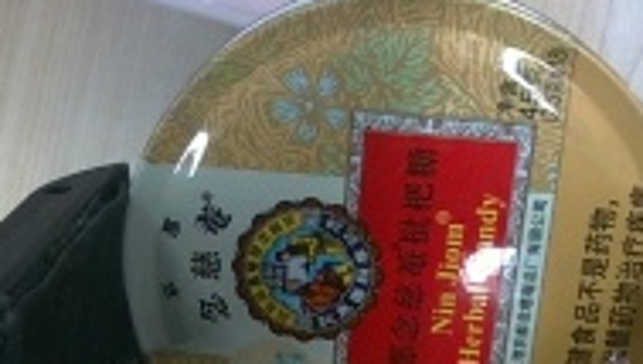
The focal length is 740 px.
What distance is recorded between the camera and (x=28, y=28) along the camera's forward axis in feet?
0.916

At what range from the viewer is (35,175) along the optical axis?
288mm

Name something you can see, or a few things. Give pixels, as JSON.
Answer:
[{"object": "round gold tin", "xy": [409, 250]}]

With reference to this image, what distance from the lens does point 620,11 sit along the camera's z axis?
0.796ft

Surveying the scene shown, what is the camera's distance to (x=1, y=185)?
291mm

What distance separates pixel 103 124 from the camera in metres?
0.280

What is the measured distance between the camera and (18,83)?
0.283m

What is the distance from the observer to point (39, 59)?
28.0cm
